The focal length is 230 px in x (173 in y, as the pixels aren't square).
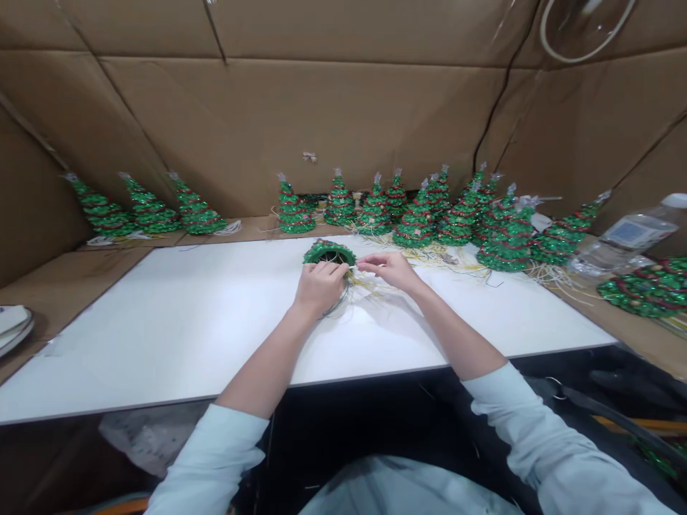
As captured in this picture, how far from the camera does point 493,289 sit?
41.0 centimetres

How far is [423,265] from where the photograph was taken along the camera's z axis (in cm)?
49.2

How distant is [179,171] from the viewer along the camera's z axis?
64.0cm

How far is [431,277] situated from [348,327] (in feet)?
0.71

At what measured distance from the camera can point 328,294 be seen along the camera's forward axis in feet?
1.12

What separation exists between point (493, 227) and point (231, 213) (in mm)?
733

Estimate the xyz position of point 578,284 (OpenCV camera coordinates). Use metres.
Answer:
(0.465, 0.070, 0.411)

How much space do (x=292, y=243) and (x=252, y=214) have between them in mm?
229

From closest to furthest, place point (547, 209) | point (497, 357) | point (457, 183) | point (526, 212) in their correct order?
point (497, 357) → point (526, 212) → point (547, 209) → point (457, 183)

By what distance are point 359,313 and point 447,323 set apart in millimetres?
142

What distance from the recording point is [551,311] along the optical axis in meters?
0.37

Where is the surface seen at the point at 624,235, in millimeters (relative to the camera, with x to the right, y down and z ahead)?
(513, -55, 374)

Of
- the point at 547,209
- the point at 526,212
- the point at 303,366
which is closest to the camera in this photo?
the point at 303,366

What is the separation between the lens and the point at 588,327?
33.4cm

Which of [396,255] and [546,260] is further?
[546,260]

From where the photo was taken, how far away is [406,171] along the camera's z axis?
0.68 metres

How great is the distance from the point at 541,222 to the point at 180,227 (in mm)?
1047

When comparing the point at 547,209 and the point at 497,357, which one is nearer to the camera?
the point at 497,357

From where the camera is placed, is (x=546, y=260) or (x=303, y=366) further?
(x=546, y=260)

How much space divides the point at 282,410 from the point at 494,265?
1.718 feet

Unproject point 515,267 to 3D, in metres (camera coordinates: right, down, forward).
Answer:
(0.363, 0.028, 0.449)

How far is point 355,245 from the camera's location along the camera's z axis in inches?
22.95

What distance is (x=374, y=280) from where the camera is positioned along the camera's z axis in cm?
45.5
